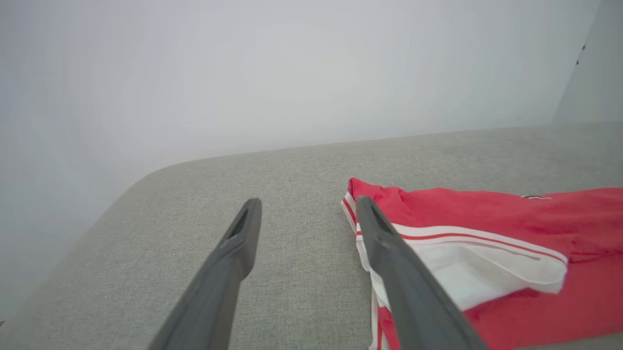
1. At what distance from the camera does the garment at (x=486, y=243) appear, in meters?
0.18 meters
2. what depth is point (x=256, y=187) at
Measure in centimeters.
35 centimeters
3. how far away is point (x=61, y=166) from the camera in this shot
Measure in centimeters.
63 centimeters
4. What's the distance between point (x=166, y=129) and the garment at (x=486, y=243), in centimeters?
68 centimeters
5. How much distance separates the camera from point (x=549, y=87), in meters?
0.61 meters
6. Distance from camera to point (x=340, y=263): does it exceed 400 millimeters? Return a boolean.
False
